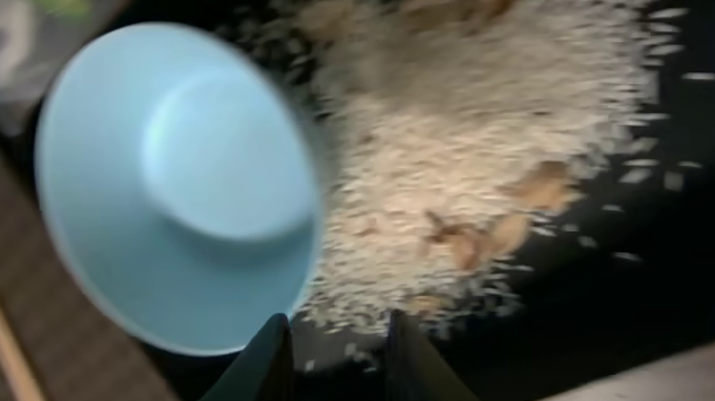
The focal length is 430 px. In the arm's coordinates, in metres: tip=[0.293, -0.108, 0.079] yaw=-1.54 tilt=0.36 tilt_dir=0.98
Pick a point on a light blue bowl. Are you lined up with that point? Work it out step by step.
Light blue bowl: pixel (181, 195)
Going straight down, the gripper lands at: (392, 233)
Gap right in the picture ~ -0.101 m
Gap up in the picture ~ 0.008 m
Picture right, in the arm's axes = (cos(yaw), sin(yaw)) = (cos(-1.54), sin(-1.54)) = (0.031, -1.000)
Picture up, in the arm's axes = (-sin(yaw), cos(yaw)) = (1.000, 0.031)
Move = gap right * picture right + gap up * picture up = -0.101 * (0.031, -1.000) + 0.008 * (1.000, 0.031) = (0.005, 0.101) m
Target = tip + move = (0.293, -0.108) + (0.005, 0.101) = (0.298, -0.007) m
Length of the move = sqrt(0.005**2 + 0.101**2) = 0.101 m
Lined up (within 0.02 m)? 0.101 >= 0.02, so no
